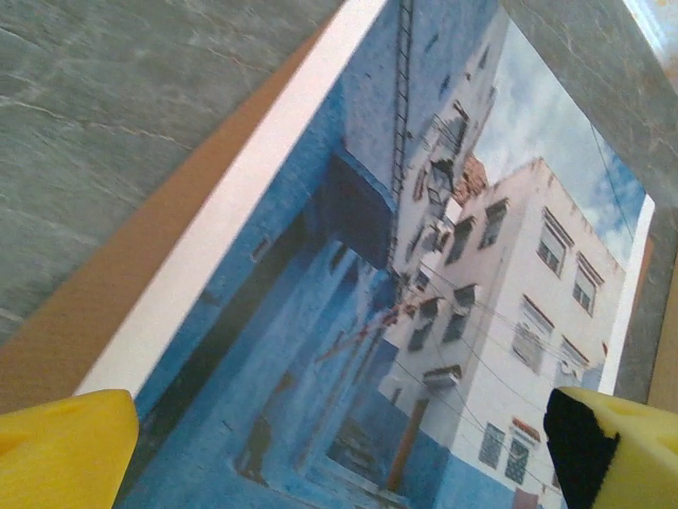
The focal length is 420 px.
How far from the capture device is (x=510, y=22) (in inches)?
10.70

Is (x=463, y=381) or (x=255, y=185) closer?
(x=255, y=185)

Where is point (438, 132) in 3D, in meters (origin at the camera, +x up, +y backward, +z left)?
(0.068, -0.228, -0.057)

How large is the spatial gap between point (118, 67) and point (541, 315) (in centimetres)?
25.9

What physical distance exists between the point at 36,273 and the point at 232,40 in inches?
4.58

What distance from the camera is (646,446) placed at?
0.06 m

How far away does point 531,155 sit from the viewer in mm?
270

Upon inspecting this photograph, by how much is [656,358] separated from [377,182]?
11.75 inches

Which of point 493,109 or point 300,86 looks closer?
point 300,86

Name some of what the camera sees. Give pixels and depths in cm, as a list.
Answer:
- backing board (106, 308): 14.0 cm

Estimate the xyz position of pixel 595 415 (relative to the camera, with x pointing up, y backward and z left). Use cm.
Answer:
(-2.9, -7.5, -4.8)

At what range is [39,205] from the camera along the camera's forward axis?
0.440 ft

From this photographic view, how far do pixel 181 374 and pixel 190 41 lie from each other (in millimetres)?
129

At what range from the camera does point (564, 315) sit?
273 mm

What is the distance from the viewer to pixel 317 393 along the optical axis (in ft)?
0.58

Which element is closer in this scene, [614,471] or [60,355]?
[614,471]

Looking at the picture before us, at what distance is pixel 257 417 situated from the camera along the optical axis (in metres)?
0.16

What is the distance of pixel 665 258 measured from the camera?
0.36 meters
